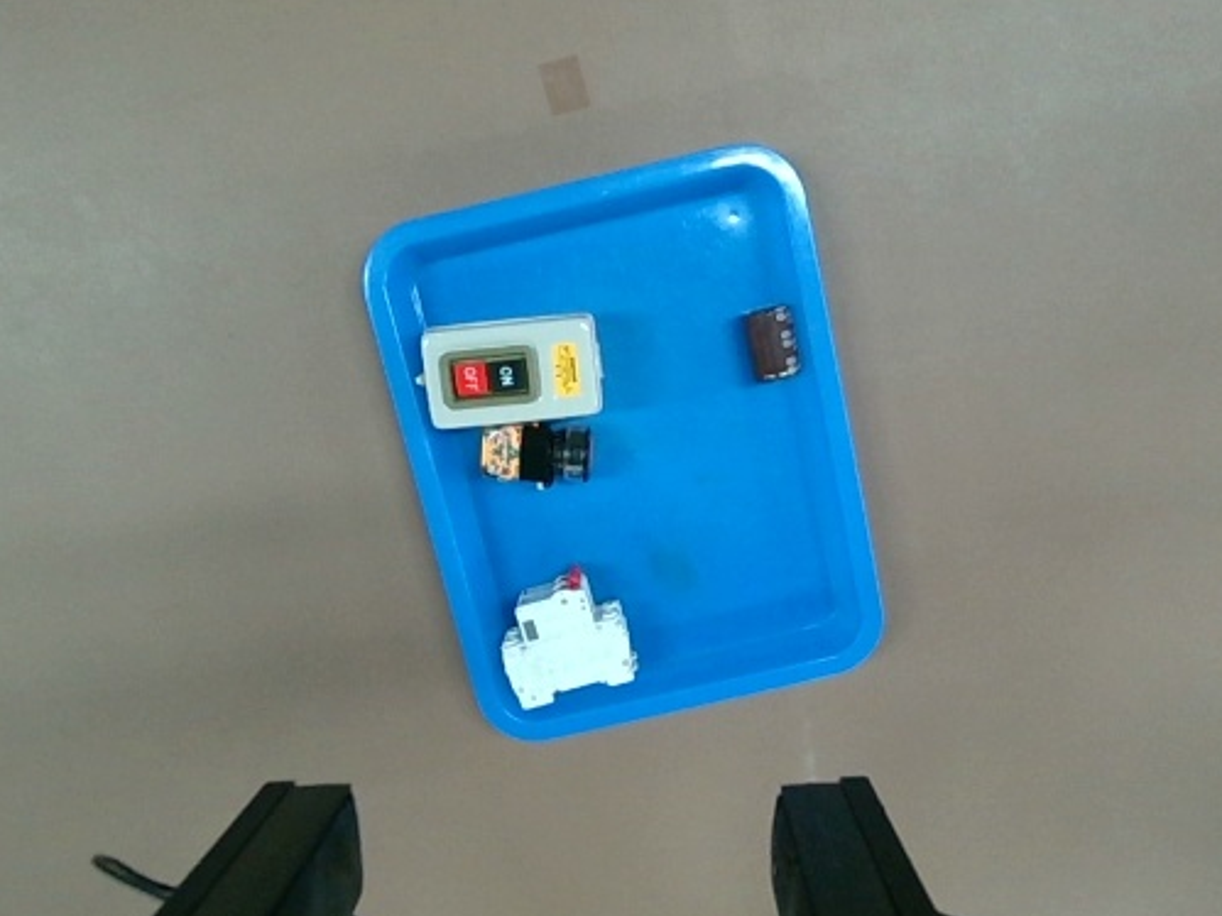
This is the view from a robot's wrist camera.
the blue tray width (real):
261 mm
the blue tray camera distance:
619 mm
